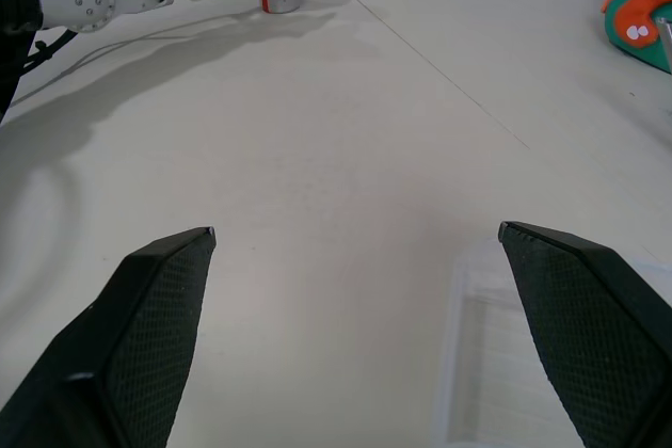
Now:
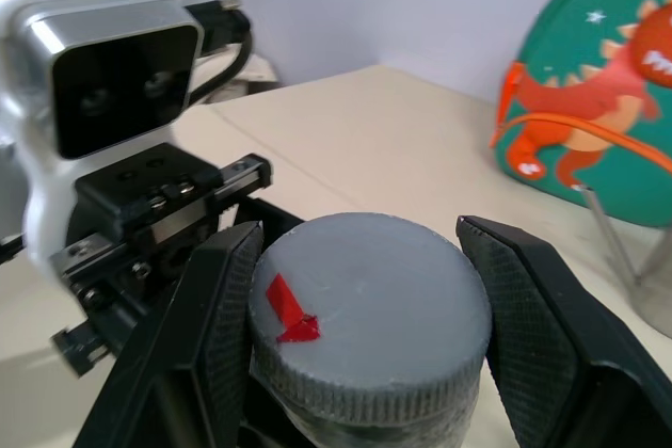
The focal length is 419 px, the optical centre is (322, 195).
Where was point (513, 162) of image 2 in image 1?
[621, 26]
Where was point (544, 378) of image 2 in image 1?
on the gripper
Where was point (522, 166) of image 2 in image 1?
[630, 30]
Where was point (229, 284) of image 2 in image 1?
on the gripper
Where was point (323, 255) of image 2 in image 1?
out of view
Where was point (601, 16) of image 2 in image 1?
out of view
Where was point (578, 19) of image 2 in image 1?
out of view
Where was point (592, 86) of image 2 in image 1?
out of view
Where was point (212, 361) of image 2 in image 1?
on the gripper
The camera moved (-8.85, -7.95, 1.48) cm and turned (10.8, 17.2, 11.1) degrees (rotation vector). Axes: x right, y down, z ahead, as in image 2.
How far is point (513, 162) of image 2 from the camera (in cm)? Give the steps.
Same point in image 1: (621, 26)
Lens distortion: too large to triangulate
Depth ≈ 46.3 cm
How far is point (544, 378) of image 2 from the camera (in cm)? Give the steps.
Same point in image 1: it moves with the camera, so can't triangulate
Depth ≈ 6.4 cm
